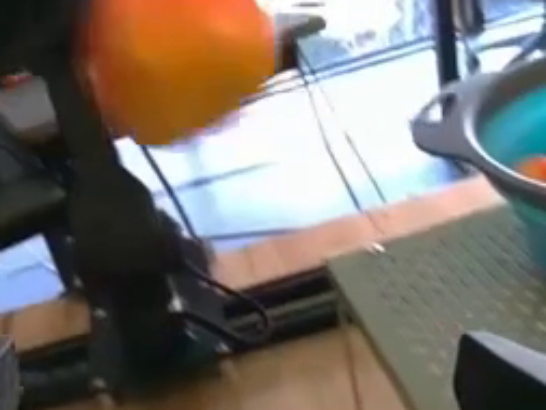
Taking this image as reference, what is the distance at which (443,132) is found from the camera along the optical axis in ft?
1.189

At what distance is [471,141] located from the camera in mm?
348

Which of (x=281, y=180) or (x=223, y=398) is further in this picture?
(x=281, y=180)

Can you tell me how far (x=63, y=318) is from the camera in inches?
27.75

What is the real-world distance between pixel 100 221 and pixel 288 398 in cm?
20.4

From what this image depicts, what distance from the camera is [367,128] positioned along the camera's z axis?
3078 millimetres

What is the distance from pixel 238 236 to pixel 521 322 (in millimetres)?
2155

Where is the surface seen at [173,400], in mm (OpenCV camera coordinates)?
(-83, 162, 569)

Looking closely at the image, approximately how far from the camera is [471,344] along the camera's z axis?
108mm

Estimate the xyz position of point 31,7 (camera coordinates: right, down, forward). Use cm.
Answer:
(-5.5, -4.5, 15.5)

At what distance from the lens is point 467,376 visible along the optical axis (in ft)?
0.355

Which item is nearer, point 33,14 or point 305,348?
point 33,14

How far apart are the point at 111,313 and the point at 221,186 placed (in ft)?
7.500

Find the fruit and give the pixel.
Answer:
(171, 35)

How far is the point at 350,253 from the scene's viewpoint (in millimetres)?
429

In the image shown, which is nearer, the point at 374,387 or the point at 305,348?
the point at 374,387

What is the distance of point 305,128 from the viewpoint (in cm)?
324.2

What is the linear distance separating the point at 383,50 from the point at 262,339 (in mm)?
3123
